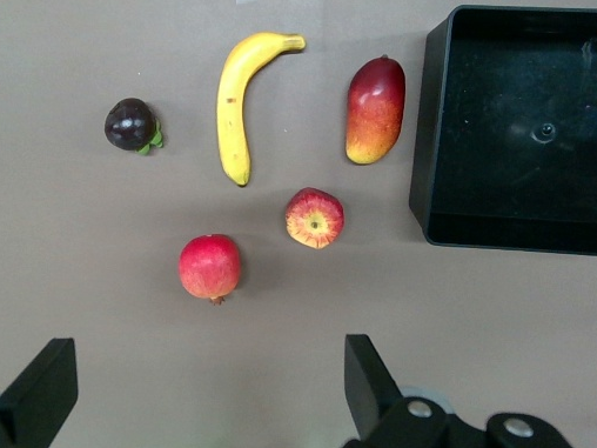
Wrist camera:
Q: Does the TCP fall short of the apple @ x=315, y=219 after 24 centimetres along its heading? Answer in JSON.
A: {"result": true}
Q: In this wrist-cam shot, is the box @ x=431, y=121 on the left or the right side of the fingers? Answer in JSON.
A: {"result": "right"}
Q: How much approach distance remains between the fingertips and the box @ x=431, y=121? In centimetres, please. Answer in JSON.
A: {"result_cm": 32.3}
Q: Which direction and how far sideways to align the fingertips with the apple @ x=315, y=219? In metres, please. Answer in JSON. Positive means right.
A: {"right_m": 0.093}
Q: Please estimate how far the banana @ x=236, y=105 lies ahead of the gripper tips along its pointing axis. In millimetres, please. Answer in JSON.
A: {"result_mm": 375}
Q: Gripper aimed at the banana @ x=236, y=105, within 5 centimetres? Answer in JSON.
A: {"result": false}
